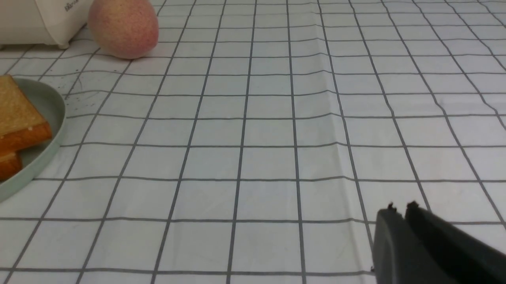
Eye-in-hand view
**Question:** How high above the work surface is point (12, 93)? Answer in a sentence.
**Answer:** Its height is 3.3 centimetres.

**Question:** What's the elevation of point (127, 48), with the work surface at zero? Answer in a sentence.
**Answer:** Its height is 2.4 centimetres.

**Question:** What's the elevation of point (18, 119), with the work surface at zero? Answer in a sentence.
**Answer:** Its height is 3.4 centimetres.

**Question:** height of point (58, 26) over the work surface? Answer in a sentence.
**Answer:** It's 3.7 centimetres up.

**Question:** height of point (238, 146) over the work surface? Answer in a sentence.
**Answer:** It's 0.0 centimetres up.

